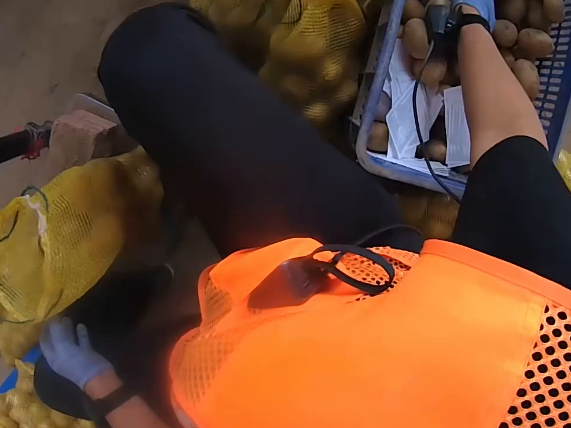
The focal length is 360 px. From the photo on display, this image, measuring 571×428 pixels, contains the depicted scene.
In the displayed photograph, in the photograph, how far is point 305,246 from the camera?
0.356 metres

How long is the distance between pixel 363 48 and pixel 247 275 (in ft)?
1.328

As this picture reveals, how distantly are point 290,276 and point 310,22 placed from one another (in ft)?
1.173

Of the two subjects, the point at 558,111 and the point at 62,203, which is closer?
the point at 62,203

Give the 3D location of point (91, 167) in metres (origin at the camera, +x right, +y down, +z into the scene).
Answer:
(-0.289, -0.063, 0.482)

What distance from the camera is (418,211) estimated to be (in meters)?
0.697

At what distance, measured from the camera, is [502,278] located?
153 mm

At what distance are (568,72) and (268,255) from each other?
56.7cm

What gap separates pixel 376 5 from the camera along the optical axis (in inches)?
19.89

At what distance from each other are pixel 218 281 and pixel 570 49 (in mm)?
660

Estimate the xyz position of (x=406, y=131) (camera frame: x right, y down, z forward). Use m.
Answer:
(0.196, -0.129, 0.555)

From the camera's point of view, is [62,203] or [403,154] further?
[403,154]

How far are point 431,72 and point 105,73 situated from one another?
1.687 feet

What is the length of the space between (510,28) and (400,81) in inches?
9.96

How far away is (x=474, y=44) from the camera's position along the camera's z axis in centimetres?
38.0

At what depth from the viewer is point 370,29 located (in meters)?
0.522

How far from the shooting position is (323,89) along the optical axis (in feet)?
1.854

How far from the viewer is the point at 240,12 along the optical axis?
1.801 ft

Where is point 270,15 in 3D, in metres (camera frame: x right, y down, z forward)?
(-0.025, -0.332, 0.546)

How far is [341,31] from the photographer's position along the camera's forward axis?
52.2 centimetres
